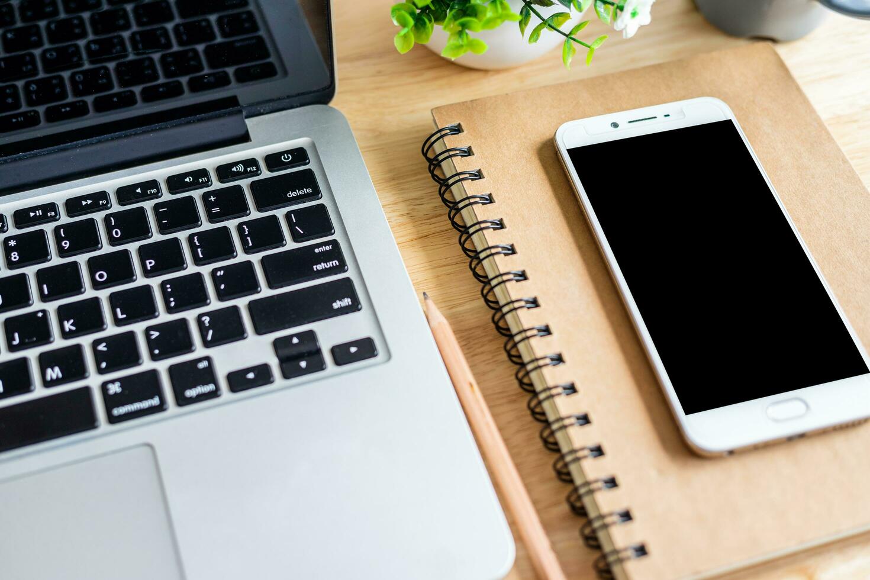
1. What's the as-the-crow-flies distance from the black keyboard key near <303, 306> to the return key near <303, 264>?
around 17 mm
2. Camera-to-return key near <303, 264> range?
around 365 mm
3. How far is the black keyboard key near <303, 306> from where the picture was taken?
around 357 mm
